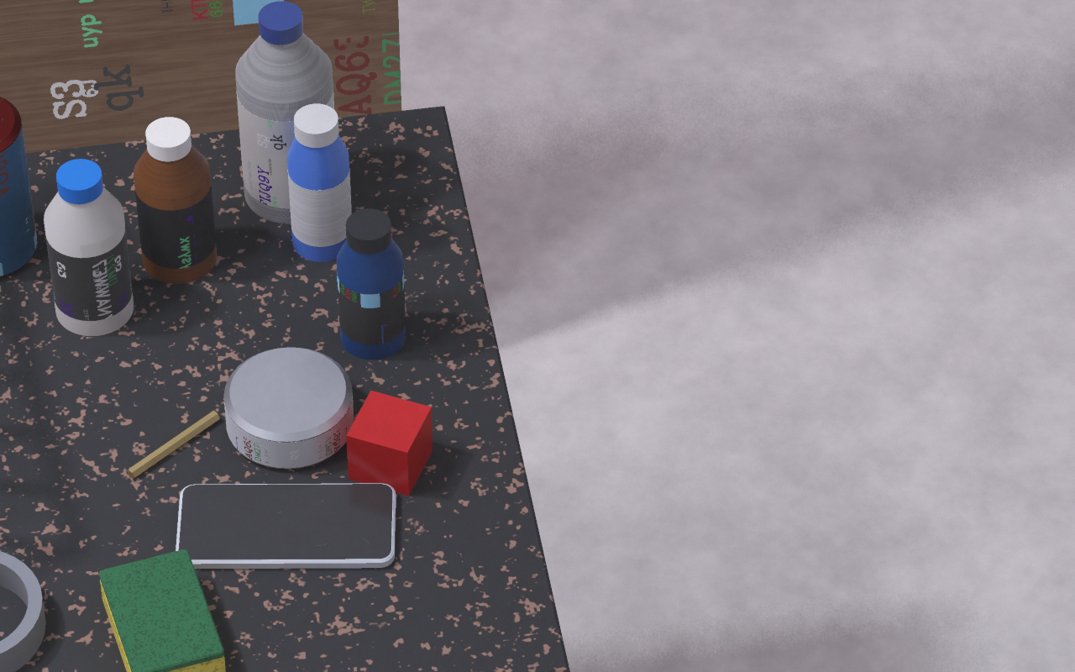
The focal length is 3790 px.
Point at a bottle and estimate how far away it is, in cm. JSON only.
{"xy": [275, 102], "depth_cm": 258.0}
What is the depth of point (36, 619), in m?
2.38
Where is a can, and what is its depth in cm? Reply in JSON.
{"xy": [288, 407], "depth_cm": 249.5}
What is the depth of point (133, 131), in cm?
318.5
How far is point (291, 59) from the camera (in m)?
2.57
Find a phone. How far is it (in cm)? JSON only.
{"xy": [287, 525], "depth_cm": 246.0}
